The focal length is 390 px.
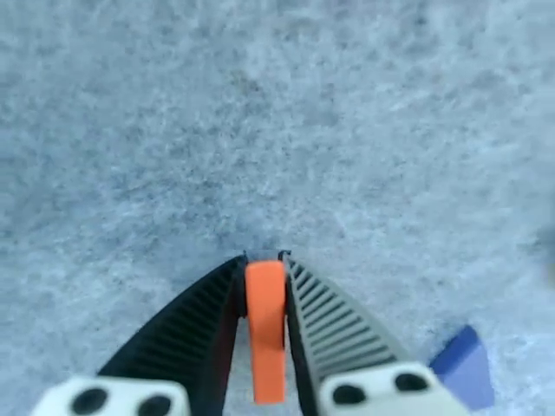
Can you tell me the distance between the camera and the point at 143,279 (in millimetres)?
125

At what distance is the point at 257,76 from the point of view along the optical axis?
0.09m

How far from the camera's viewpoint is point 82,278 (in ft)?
0.40

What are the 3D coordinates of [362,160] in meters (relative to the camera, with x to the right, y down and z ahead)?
(0.023, -0.013, 0.107)

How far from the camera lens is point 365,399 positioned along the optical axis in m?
0.07

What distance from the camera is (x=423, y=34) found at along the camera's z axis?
0.09 m

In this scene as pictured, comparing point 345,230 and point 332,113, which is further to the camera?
point 345,230

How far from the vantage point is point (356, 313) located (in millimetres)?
98

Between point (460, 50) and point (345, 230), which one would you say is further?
point (345, 230)

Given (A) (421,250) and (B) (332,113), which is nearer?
(B) (332,113)

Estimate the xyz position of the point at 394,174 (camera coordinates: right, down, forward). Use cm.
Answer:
(3.3, -0.9, 11.0)

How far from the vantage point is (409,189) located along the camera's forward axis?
0.11 m

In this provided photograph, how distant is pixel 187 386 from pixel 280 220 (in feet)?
0.17

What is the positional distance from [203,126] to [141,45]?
2.2 cm

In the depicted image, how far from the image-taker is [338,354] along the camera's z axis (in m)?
0.09

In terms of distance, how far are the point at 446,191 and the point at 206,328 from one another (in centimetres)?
7.7

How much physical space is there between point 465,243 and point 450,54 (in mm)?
61

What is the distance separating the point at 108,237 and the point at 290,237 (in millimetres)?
54

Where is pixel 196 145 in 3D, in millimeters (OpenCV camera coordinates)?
(-21, -16, 101)

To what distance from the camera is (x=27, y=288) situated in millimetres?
123

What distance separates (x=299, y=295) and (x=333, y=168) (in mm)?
36
